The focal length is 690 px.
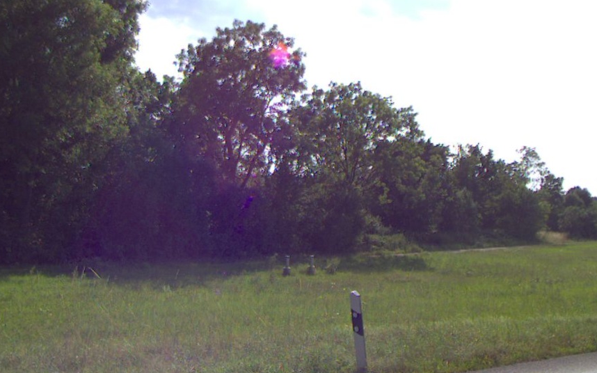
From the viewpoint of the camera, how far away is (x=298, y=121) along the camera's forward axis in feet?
166

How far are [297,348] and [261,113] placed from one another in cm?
3600

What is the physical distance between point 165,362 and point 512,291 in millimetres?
19883

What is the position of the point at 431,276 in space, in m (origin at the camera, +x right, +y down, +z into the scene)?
(6.14, 4.06, 32.51)

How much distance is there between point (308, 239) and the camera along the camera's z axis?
166 feet

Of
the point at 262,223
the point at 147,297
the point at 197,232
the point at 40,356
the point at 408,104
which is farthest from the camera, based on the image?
the point at 408,104

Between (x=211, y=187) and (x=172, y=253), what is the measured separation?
5.70 meters

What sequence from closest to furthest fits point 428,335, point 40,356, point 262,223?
point 40,356 → point 428,335 → point 262,223

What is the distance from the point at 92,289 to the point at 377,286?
35.0ft

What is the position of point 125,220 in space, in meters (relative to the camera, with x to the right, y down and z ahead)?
(-9.20, 1.74, 35.71)

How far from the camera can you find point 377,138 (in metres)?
53.3

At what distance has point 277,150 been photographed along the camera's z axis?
44581mm

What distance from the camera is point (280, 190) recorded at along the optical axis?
1890 inches

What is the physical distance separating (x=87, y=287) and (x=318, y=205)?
1382 inches

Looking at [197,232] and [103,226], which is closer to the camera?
[103,226]

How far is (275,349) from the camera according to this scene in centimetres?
888

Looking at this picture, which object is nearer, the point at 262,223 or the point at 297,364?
the point at 297,364

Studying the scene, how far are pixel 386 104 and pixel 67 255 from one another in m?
32.2

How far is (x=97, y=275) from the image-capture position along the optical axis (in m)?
24.6

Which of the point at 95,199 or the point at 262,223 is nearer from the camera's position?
the point at 95,199

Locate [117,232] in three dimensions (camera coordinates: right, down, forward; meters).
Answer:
(-9.70, 2.30, 35.75)

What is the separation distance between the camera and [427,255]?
161ft

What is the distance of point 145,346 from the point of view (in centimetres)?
925
